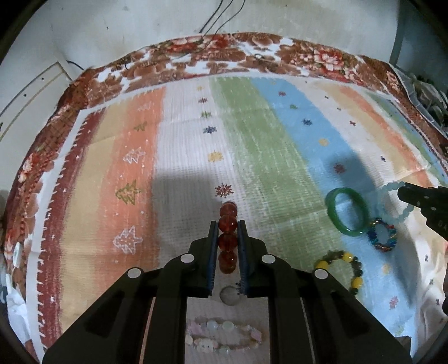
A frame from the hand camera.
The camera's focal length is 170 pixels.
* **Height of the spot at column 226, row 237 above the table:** 7.5 centimeters
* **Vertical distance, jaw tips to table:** 5.8 centimeters
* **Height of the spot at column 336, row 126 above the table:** 0.0 centimeters
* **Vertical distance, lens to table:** 18.6 centimeters
